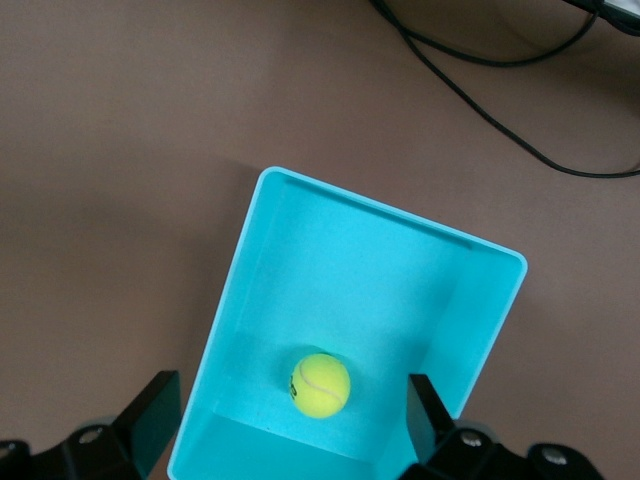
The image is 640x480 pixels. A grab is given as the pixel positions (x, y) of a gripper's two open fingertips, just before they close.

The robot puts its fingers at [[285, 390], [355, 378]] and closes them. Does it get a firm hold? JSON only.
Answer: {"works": true}

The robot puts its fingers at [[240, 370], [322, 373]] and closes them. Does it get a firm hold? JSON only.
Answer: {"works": false, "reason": "finger_hits_object"}

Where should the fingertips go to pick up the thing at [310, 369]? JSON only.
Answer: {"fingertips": [[280, 379], [359, 382]]}

